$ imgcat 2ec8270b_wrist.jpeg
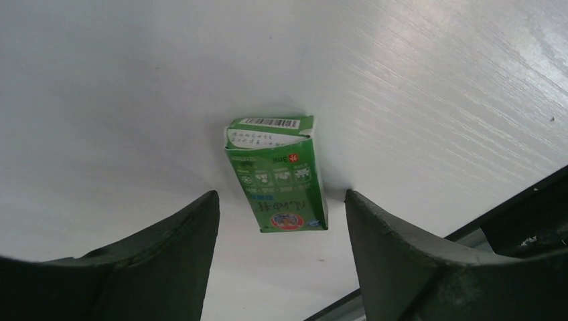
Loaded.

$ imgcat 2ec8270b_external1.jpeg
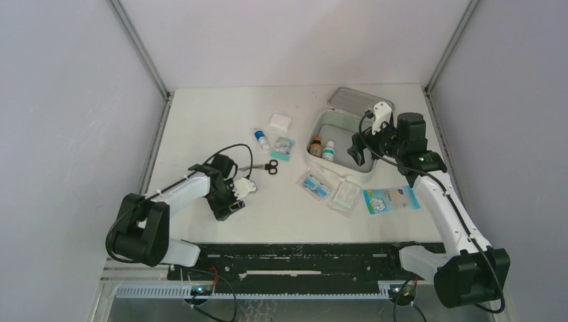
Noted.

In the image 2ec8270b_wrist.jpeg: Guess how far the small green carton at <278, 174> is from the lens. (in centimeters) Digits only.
11.2
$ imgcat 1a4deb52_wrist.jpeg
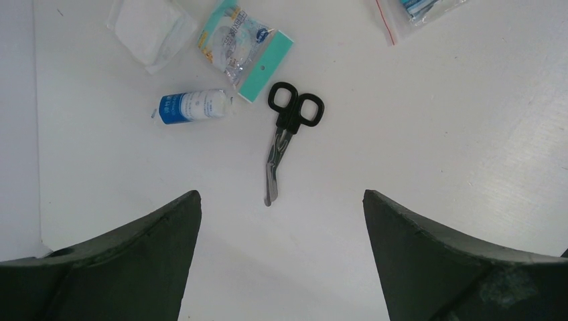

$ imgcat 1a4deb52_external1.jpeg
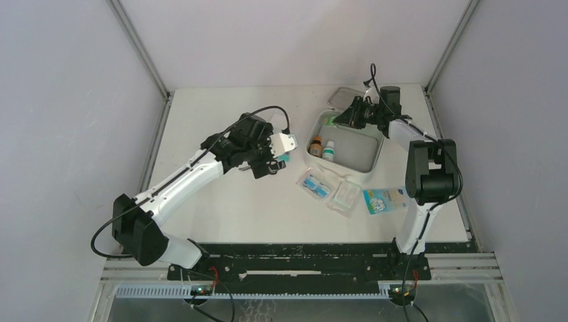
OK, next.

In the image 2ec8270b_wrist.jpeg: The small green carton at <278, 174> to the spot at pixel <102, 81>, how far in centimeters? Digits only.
7.6
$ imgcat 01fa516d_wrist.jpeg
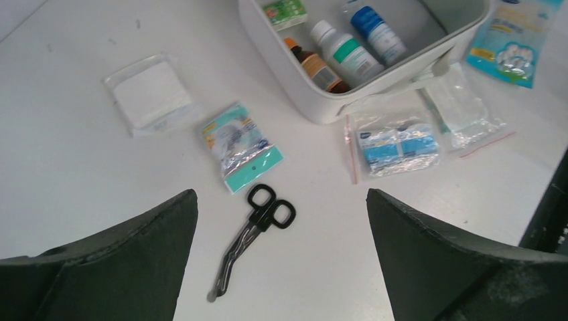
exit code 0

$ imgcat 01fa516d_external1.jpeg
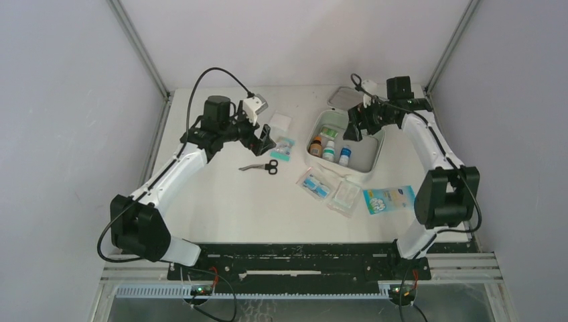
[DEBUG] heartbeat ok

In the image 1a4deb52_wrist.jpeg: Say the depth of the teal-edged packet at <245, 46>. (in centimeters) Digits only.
29.5
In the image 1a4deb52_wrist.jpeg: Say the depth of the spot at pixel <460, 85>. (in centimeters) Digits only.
24.9
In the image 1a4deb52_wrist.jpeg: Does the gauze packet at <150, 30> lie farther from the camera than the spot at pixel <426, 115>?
Yes
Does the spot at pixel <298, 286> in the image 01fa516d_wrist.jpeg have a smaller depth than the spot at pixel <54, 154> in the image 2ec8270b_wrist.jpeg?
No
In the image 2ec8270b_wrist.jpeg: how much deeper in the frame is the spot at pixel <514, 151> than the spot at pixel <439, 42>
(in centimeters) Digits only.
3.2
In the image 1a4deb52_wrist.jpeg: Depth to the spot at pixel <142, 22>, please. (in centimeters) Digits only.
33.5
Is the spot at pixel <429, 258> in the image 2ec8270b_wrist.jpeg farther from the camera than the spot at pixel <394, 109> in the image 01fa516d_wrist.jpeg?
No
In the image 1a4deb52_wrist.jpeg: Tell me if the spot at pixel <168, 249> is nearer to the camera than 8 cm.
No
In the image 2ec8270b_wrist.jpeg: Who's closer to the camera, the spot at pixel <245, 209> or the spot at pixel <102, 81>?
spot at pixel <102, 81>
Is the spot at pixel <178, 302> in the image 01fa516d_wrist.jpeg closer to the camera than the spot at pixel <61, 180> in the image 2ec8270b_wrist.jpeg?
No
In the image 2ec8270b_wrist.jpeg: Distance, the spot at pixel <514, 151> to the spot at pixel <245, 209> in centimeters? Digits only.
13.2
